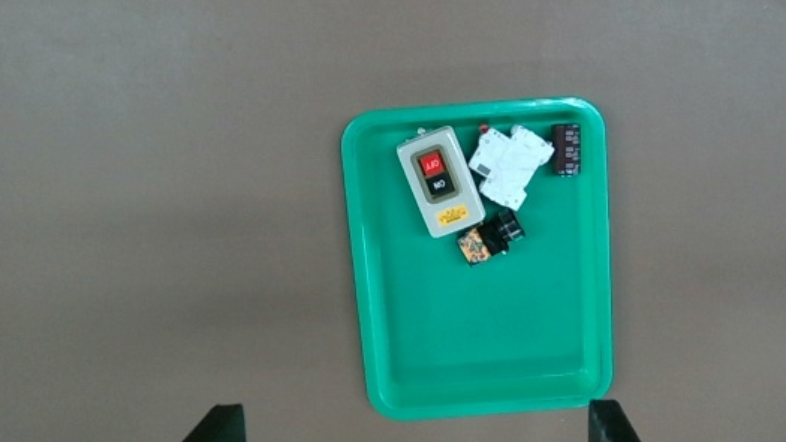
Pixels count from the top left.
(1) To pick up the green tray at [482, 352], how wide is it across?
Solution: I'd put it at 268 mm.
